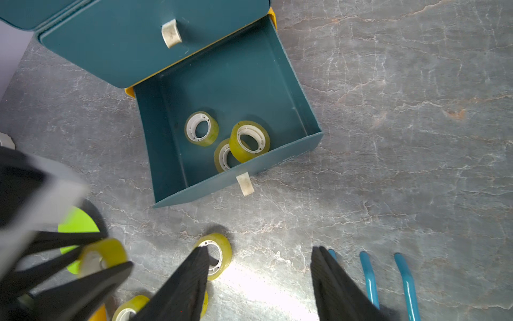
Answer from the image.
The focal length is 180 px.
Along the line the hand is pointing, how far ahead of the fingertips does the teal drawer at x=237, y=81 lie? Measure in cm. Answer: 21.5 centimeters
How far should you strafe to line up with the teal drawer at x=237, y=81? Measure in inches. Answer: left: 1.2 inches
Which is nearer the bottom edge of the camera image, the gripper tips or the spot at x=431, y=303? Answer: the spot at x=431, y=303
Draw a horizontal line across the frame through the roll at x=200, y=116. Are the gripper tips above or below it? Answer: below
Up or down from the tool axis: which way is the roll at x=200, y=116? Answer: up
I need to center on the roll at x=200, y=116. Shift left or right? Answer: left
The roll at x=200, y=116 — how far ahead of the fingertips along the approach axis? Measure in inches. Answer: 7.2 inches
